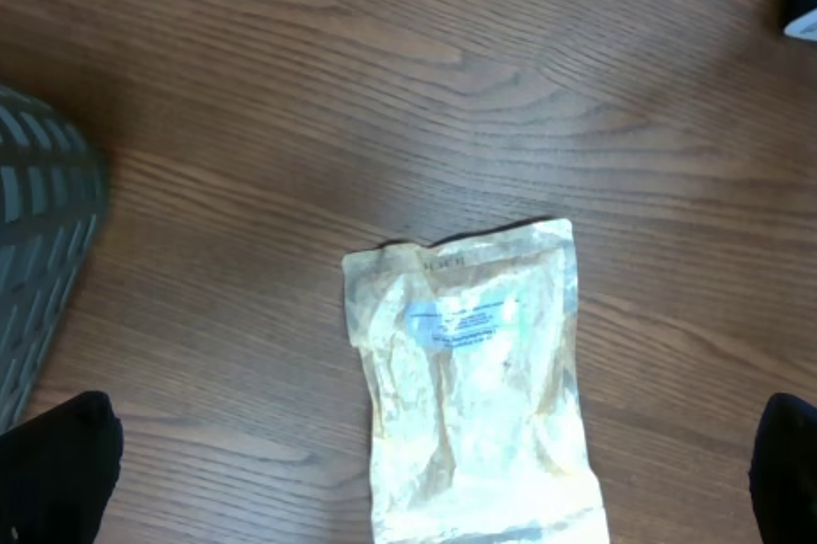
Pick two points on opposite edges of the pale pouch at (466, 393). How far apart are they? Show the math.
Real size ≈ 13.6 cm
Edges: (373, 405), (576, 381)
Apparent size = √((576 - 373)² + (405 - 381)²) = 204 px
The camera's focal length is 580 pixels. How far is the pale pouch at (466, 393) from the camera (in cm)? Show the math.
Depth = focal length · real size / apparent size = 580 · 13.6 / 204 = 38.7 cm
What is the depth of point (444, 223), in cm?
37.8
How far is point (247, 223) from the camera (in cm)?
36.8
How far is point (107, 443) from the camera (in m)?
0.10
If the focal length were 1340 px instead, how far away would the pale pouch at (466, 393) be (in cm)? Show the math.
Depth = focal length · real size / apparent size = 1340 · 13.6 / 204 = 89.3 cm
